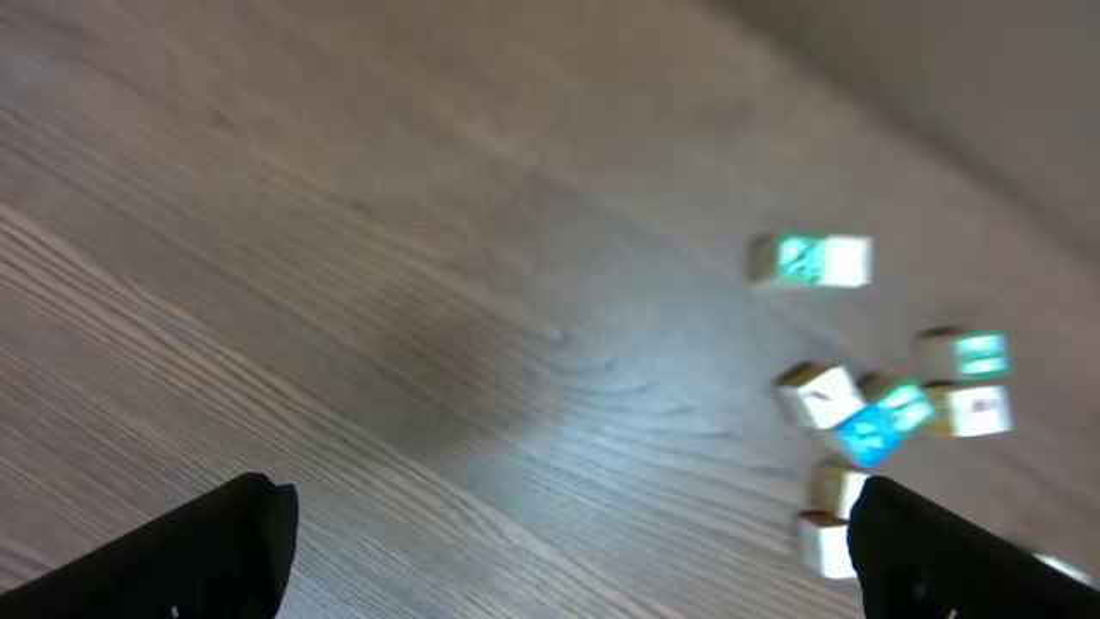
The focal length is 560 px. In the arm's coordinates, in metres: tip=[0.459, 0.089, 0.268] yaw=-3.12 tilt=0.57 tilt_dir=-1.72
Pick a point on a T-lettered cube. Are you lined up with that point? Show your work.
T-lettered cube: pixel (818, 392)
Going straight down, the gripper lands at: (506, 403)
Gap right in the image ≈ 0.196 m
Gap up in the image ≈ 0.009 m
Image right, in the arm's axes = (cos(yaw), sin(yaw)) = (cos(-3.12), sin(-3.12)) = (-1.000, -0.022)
Image up, in the arm's axes = (-sin(yaw), cos(yaw)) = (0.022, -1.000)
Move = gap right × image right + gap up × image up = 0.196 × (-1.000, -0.022) + 0.009 × (0.022, -1.000) = (-0.196, -0.013) m
Goal = tip + move = (0.459, 0.089) + (-0.196, -0.013) = (0.263, 0.076) m
Distance to move = √((-0.196)² + (-0.013)²) = 0.196 m
Lined up (within 0.02 m)? 0.196 ≥ 0.02, so no
